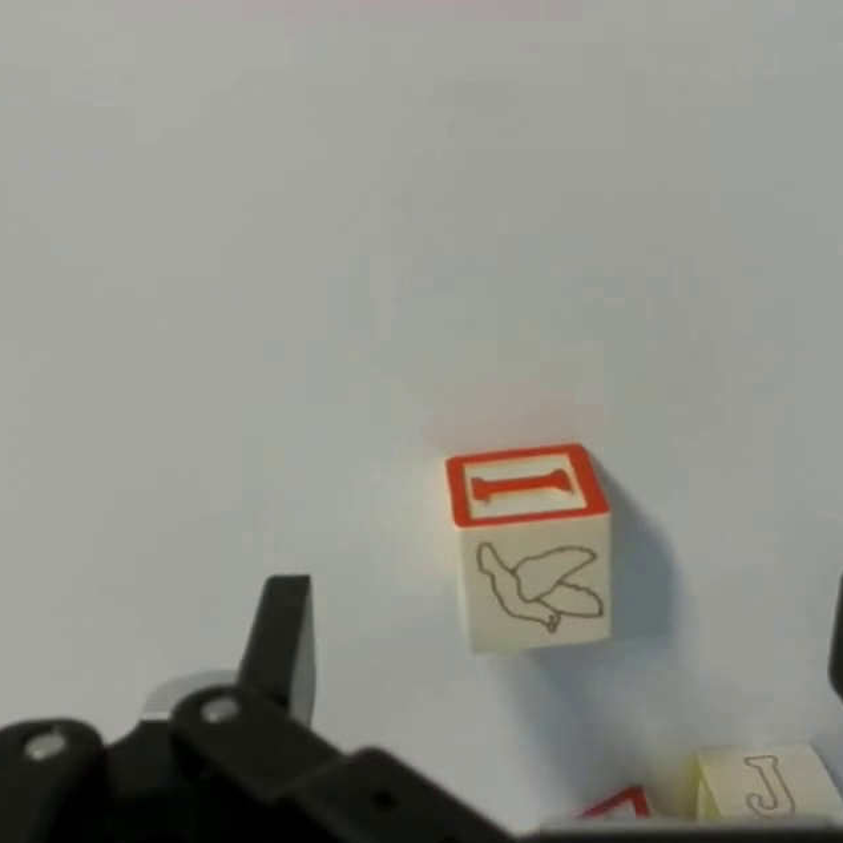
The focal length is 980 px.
How big is the block at (529, 509) along its longest side? Answer in mm. 40 millimetres
Can you estimate how wide the block at (529, 509) actually is? Answer in mm. 28 millimetres
